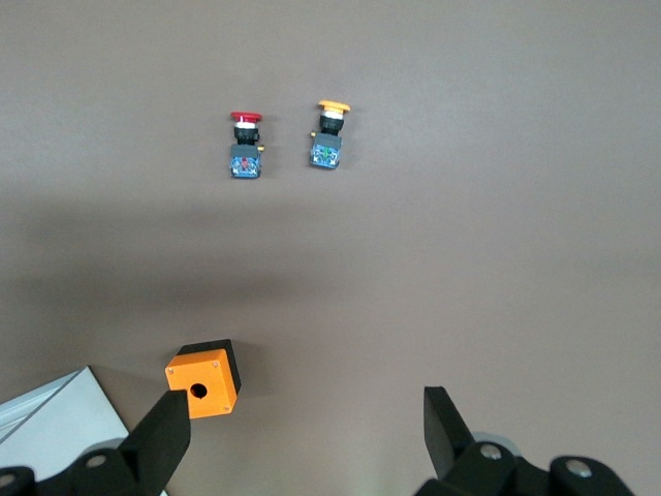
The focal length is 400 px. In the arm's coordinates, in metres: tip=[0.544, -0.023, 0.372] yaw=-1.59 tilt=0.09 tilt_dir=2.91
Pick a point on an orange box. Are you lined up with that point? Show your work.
Orange box: at (202, 369)
Where the gripper would land: (327, 235)
Error right in the picture ≈ -0.162 m
Error up in the picture ≈ -0.160 m
Picture right, in the arm's axes = (cos(yaw), sin(yaw)) = (cos(-1.59), sin(-1.59)) = (-0.019, -1.000)
Picture up, in the arm's axes = (-sin(yaw), cos(yaw)) = (1.000, -0.019)
Move = error right * picture right + error up * picture up = -0.162 * (-0.019, -1.000) + (-0.160) * (1.000, -0.019) = (-0.157, 0.165) m
Target = tip + move = (0.544, -0.023) + (-0.157, 0.165) = (0.387, 0.142) m
Distance to move = sqrt((-0.157)^2 + 0.165^2) = 0.228 m
Lined up (within 0.02 m)? 0.228 >= 0.02, so no
